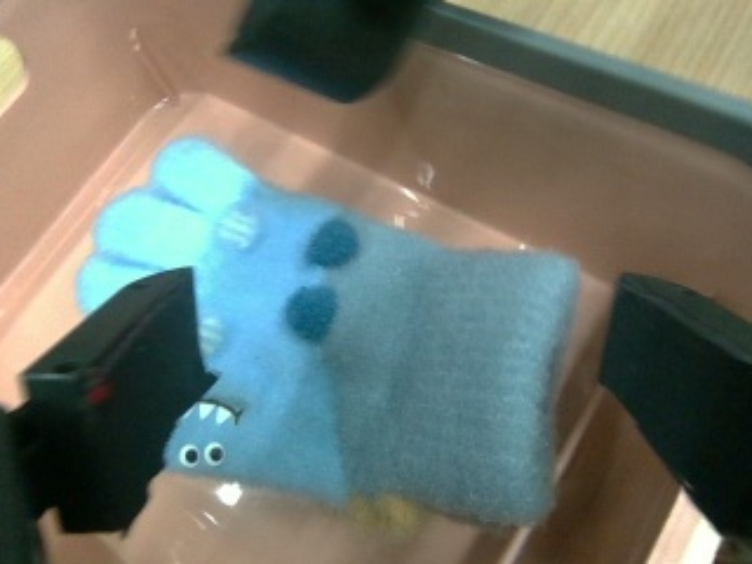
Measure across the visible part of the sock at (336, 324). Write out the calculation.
Actual size: about 6.9 cm
Opposite edges: (283, 489), (370, 221)
Size in pixels = sqrt((370 - 283)^2 + (489 - 221)^2) = 282 px
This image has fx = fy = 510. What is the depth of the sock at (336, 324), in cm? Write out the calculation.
Distance from the camera = focal length * actual size / size in pixels = 510 * 6.9 / 282 = 12.5 cm
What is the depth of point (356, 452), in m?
0.114
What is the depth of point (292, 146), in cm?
23.0
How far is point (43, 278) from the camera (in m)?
0.229
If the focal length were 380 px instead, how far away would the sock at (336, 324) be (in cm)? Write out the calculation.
Distance from the camera = focal length * actual size / size in pixels = 380 * 6.9 / 282 = 9.3 cm
